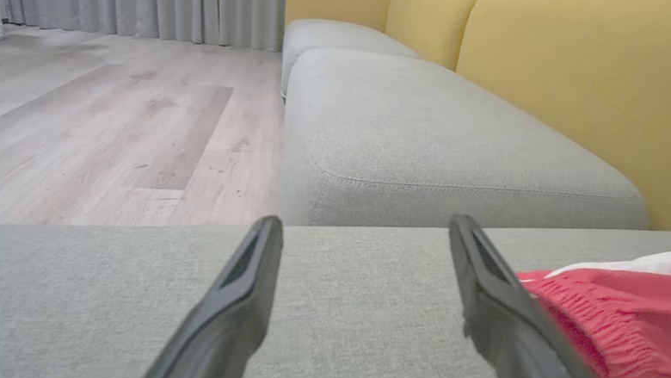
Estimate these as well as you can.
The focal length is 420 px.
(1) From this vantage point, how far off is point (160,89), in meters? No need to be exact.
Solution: Approx. 2.04 m
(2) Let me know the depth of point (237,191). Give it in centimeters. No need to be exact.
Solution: Approx. 120 cm
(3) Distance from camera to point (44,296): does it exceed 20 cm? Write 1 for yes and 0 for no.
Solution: 1
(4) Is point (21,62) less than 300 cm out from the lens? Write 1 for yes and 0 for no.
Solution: 1
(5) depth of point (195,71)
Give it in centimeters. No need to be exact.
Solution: Approx. 246 cm
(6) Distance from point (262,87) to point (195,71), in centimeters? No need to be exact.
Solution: Approx. 44 cm
